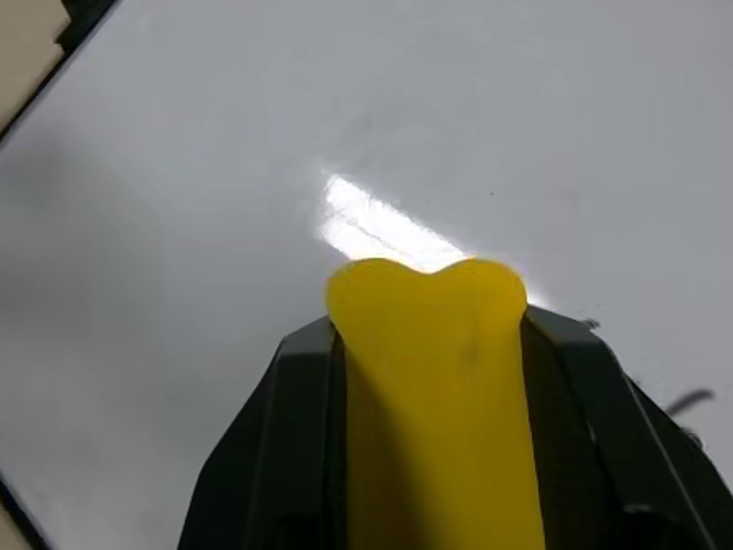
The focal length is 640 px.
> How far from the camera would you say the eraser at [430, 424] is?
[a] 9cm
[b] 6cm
a
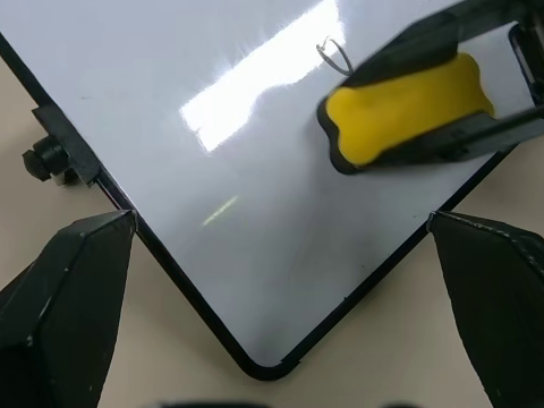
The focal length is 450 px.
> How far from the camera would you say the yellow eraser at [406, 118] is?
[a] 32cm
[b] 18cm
b
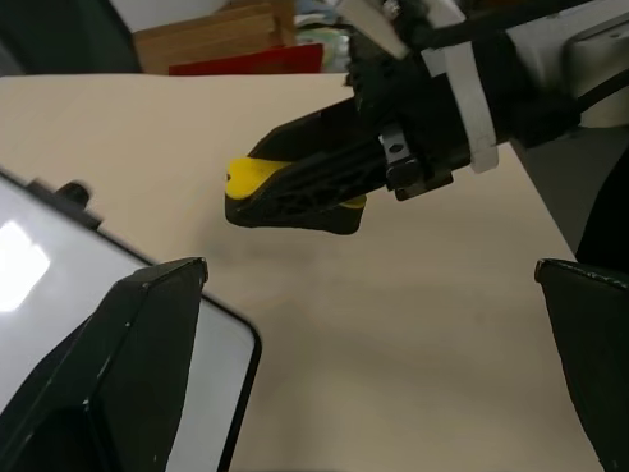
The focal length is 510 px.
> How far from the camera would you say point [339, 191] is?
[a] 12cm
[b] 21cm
b
